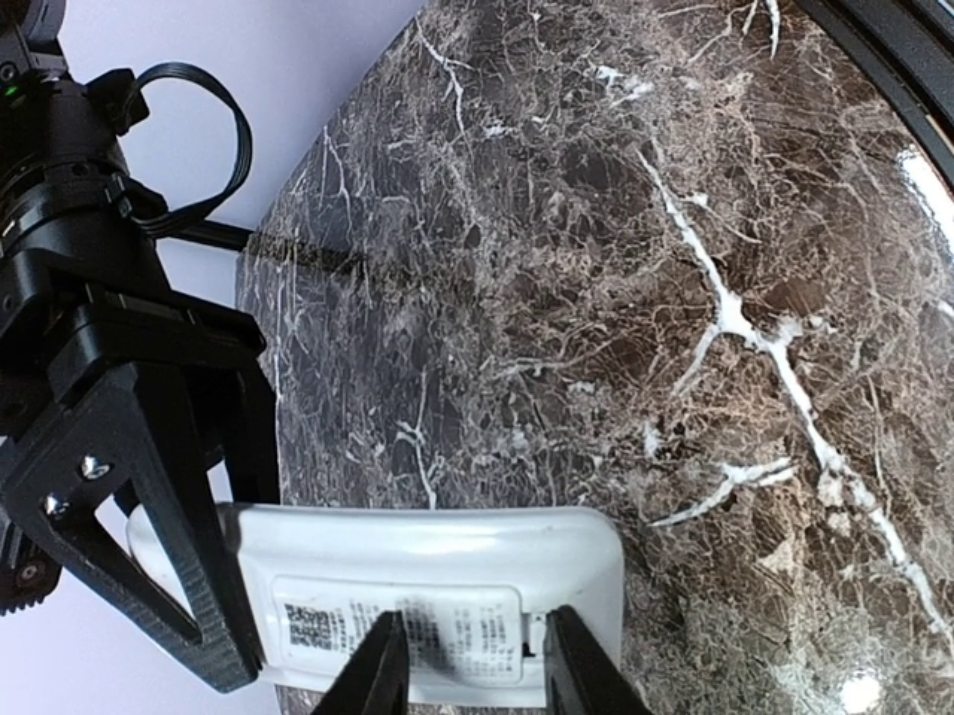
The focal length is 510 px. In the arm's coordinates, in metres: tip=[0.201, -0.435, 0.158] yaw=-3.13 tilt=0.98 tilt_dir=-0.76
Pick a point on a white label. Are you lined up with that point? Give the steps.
White label: pixel (465, 632)
Going straight down, the gripper lands at: (476, 629)
Offset right in the image ≈ -0.003 m
Offset up in the image ≈ -0.001 m
Image right, in the arm's axes = (cos(yaw), sin(yaw)) = (cos(-3.13), sin(-3.13)) = (-1.000, -0.012)
Image up, in the arm's axes = (-sin(yaw), cos(yaw)) = (0.012, -1.000)
Move = offset right × image right + offset up × image up = -0.003 × (-1.000, -0.012) + (-0.001) × (0.012, -1.000) = (0.003, 0.001) m
Target = tip + move = (0.201, -0.435) + (0.003, 0.001) = (0.204, -0.434) m
Length of the move = √(0.003² + 0.001²) = 0.003 m
Lined up (within 0.02 m)? 0.003 < 0.02, so yes
